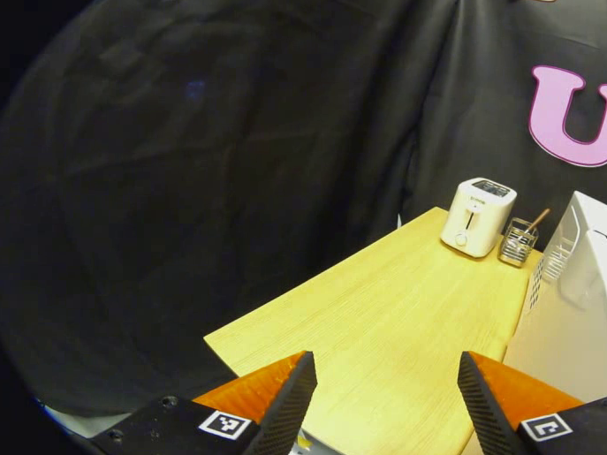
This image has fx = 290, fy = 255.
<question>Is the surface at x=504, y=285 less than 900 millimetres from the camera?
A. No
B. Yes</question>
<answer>B.</answer>
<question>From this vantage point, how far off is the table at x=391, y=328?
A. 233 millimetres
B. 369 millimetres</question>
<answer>B.</answer>
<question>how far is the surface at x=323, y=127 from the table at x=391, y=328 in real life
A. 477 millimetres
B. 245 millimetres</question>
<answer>A.</answer>
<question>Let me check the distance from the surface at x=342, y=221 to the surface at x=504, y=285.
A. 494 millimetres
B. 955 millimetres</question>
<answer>A.</answer>
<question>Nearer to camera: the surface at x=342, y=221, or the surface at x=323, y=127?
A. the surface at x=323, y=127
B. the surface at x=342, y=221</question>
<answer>A.</answer>
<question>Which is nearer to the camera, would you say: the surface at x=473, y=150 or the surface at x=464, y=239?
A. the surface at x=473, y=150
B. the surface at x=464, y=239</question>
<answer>B.</answer>
